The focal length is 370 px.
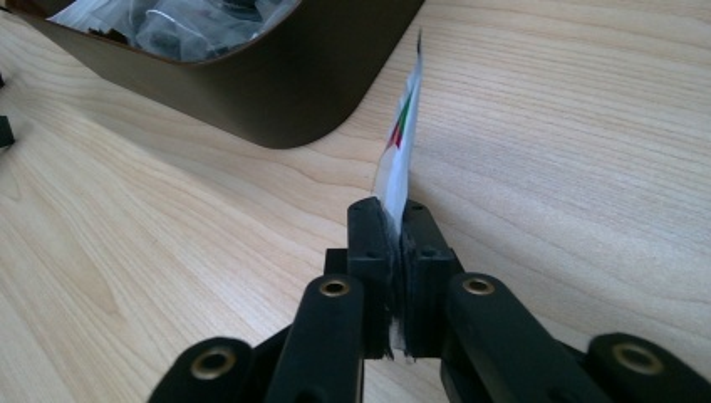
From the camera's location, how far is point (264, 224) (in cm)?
17.7

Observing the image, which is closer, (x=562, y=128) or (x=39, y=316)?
(x=562, y=128)

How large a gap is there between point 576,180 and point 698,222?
3.8cm

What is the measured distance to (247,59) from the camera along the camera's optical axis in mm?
132

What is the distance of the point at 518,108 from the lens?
0.16m

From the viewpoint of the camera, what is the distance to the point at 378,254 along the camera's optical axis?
0.08 metres

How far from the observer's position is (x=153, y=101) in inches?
9.71

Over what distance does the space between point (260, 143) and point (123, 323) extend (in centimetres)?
11.3

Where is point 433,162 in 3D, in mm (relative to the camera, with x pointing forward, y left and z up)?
(161, -35, 17)

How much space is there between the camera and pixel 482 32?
180 millimetres

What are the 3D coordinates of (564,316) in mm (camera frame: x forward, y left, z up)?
(122, -71, -39)

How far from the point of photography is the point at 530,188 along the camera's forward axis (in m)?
0.14

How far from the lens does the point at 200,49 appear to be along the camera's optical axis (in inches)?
6.01

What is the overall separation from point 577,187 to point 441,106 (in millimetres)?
67

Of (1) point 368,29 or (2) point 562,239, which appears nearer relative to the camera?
(2) point 562,239

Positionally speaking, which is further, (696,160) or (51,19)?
(51,19)

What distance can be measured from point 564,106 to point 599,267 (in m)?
0.07
